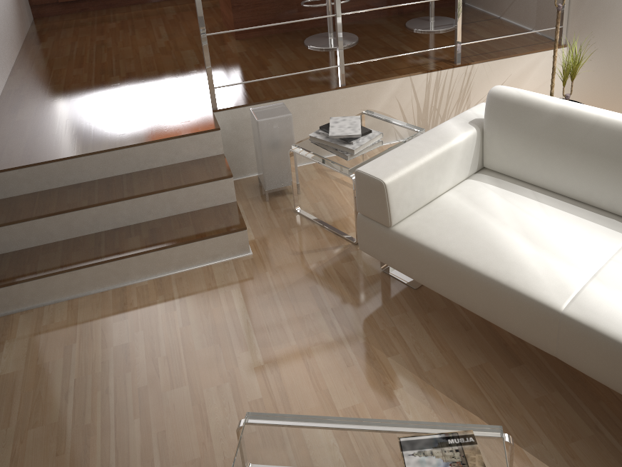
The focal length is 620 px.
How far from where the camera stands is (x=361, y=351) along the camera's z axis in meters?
2.47

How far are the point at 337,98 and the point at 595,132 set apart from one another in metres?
1.60

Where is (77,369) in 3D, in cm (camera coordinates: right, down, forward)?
(-89, 50, 252)

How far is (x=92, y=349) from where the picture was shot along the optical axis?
260 centimetres

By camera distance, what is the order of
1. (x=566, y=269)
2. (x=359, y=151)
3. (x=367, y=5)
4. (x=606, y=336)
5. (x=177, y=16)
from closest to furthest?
(x=606, y=336) < (x=566, y=269) < (x=359, y=151) < (x=367, y=5) < (x=177, y=16)

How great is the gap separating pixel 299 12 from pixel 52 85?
5.96 feet

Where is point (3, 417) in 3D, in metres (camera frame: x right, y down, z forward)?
(-1.08, 0.63, 2.36)

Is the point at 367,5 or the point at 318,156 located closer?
the point at 318,156

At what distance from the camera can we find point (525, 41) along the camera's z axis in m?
3.97

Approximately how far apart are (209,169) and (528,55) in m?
2.15

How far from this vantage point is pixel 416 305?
2646 mm

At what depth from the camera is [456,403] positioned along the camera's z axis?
2.24 metres

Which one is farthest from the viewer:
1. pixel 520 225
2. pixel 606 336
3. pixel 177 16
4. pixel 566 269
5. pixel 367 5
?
pixel 177 16

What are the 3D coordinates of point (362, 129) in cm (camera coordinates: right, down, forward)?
(24, -49, 296)

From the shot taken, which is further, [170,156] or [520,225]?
[170,156]

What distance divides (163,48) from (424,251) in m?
2.95

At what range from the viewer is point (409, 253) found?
2.41 metres

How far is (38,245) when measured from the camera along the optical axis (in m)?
2.96

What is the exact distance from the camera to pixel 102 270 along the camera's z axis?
2.85 metres

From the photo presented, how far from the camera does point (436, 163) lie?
2521 millimetres

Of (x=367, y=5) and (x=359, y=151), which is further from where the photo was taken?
(x=367, y=5)

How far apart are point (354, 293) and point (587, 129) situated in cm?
115

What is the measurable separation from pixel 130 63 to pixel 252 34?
916 mm
